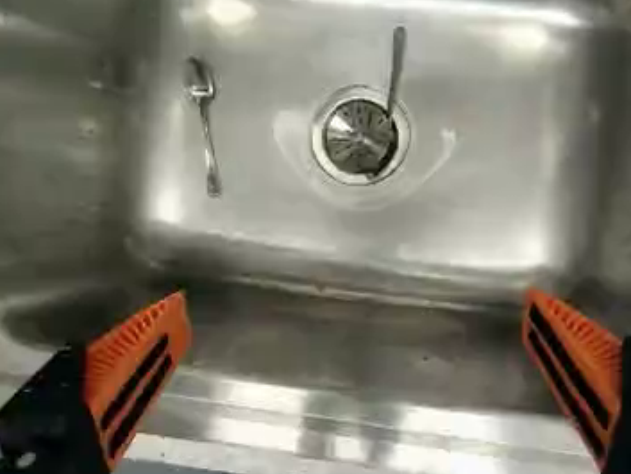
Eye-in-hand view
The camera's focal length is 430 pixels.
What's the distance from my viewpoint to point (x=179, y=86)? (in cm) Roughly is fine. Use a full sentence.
From the lens, point (x=179, y=86) is about 49 cm away.
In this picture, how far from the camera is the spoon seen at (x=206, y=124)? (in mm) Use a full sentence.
The spoon seen at (x=206, y=124) lies at roughly 493 mm from the camera.
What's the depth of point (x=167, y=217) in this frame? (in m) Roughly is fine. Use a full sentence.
Point (x=167, y=217) has a depth from the camera of 0.50 m.
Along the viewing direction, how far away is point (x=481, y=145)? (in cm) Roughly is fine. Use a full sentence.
The distance between the lens and point (x=481, y=145) is 45 cm.
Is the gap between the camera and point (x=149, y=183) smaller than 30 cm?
no
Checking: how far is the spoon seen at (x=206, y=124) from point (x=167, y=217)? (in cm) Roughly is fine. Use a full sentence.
The segment joining the spoon seen at (x=206, y=124) and point (x=167, y=217) has a length of 11 cm.
